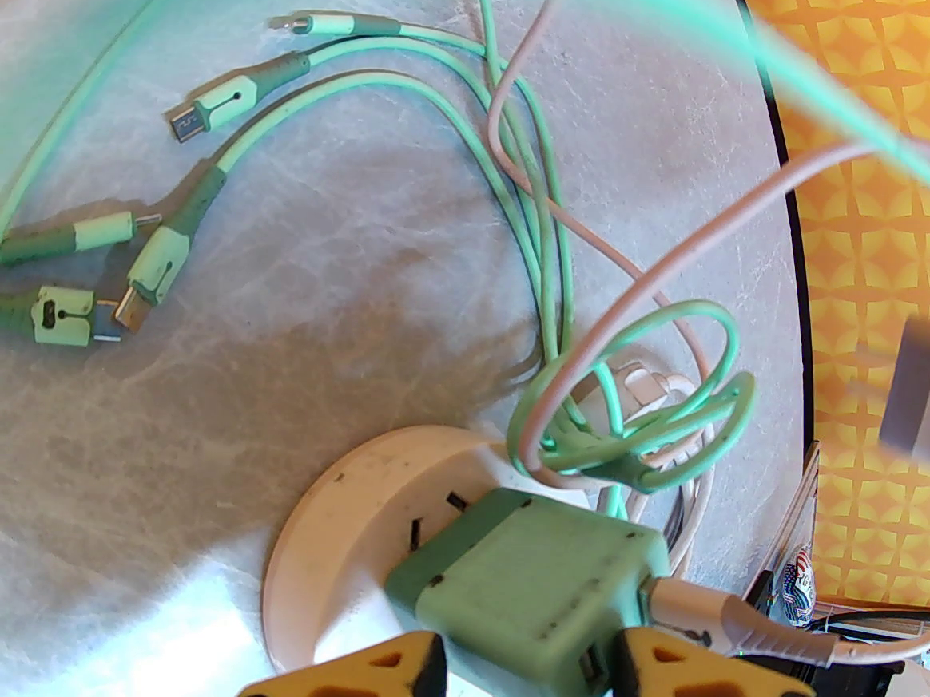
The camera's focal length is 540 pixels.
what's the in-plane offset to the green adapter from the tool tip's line right 0.9 cm, then up 0.8 cm
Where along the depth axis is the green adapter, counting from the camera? about 9.1 cm
